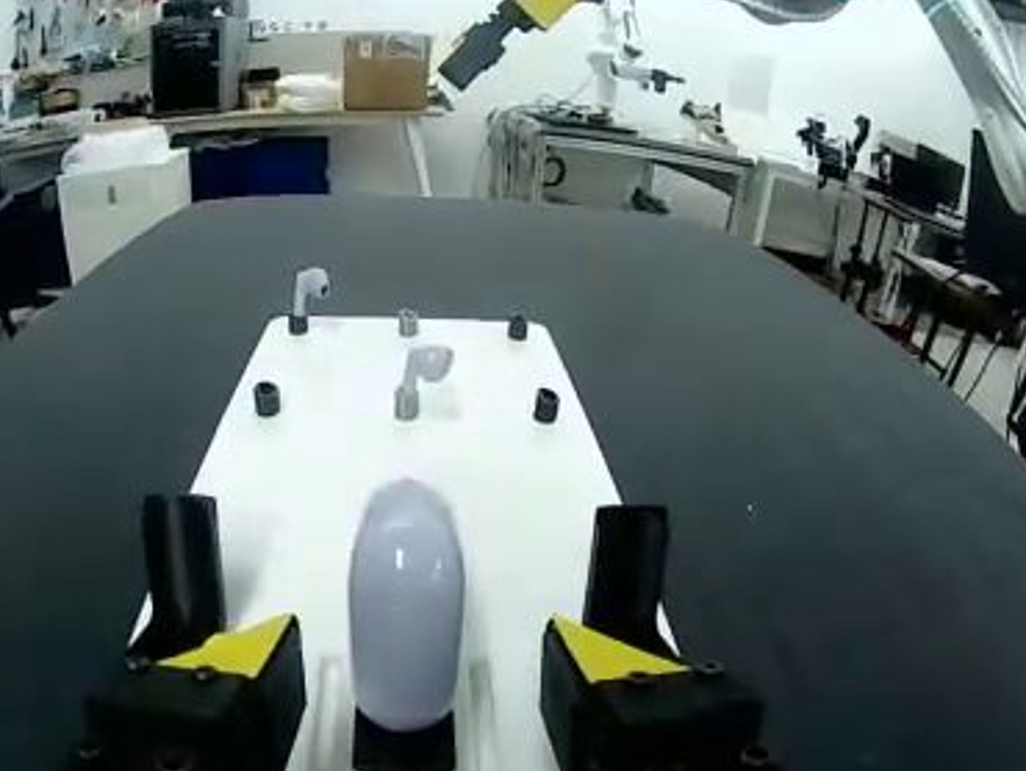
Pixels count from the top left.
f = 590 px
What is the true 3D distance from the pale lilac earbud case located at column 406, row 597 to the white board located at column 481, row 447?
~133 mm
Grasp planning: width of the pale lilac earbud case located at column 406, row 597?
22 mm
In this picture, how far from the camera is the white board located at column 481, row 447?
Roughly 234 mm.
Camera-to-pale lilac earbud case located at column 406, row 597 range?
It's 105 mm away.
